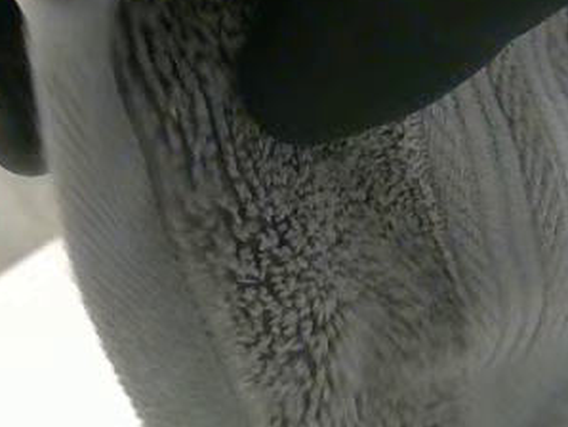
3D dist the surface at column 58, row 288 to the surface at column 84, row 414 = 18.7 cm
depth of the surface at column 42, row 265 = 67.5 cm
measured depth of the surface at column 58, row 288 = 61.6 cm
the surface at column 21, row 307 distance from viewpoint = 62.8 cm
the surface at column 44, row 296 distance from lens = 61.9 cm
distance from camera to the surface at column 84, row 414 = 45.2 cm
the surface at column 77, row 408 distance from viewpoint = 46.1 cm
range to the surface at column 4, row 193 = 68.2 cm
